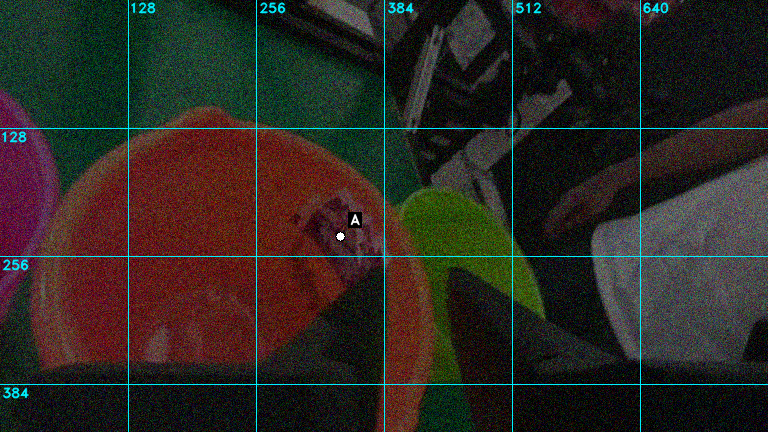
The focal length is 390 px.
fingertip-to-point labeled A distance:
5.7 inches
